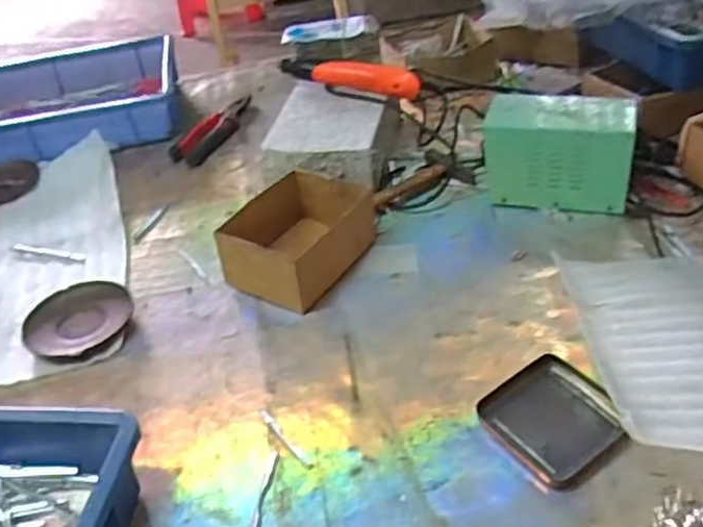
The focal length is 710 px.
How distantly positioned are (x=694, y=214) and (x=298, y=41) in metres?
0.799

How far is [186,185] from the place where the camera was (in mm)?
1031

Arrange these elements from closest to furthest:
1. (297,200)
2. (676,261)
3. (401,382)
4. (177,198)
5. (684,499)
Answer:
(684,499) < (401,382) < (676,261) < (297,200) < (177,198)

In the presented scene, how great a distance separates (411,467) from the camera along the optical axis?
0.581 m

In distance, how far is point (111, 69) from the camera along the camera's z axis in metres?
1.342

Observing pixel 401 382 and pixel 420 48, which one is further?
pixel 420 48

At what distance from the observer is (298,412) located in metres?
0.638

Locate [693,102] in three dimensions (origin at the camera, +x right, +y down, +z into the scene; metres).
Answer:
(0.506, -0.239, 1.061)

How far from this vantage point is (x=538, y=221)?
842mm

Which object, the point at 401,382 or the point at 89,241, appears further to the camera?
the point at 89,241

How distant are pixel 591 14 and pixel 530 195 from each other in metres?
0.360

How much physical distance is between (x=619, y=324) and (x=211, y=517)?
1.303ft

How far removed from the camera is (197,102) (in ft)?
4.164

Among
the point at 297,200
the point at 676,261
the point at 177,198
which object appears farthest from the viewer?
the point at 177,198

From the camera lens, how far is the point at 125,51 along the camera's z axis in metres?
1.349

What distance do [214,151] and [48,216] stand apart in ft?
0.862

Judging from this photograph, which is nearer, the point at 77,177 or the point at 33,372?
the point at 33,372

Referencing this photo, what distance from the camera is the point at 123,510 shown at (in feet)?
1.772

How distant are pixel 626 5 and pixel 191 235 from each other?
0.693 m

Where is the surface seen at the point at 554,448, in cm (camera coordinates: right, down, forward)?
(16.4, 14.9, 57.6)

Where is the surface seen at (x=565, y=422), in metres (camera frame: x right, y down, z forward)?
(0.177, 0.132, 0.592)

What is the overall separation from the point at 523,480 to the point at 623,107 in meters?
0.462

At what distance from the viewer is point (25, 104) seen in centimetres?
135.9
